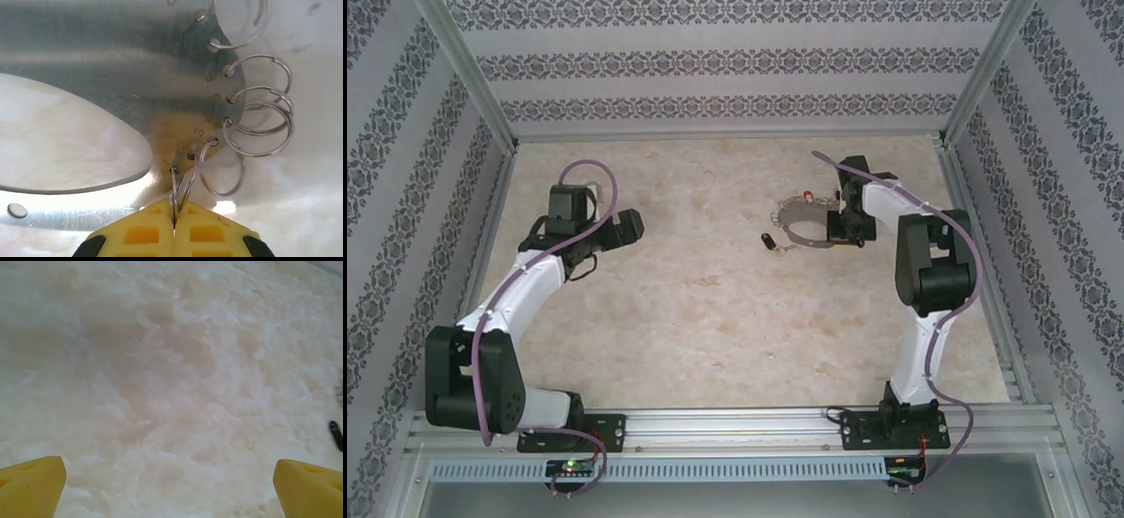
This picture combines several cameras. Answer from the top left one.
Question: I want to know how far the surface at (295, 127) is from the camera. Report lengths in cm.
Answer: 8.6cm

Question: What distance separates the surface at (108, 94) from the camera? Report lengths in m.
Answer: 0.084m

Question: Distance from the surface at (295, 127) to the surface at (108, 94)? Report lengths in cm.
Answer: 7.5cm

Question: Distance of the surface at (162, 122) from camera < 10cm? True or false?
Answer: true

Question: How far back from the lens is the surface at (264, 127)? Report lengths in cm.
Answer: 8.7cm

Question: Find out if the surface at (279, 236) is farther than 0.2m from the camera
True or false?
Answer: false

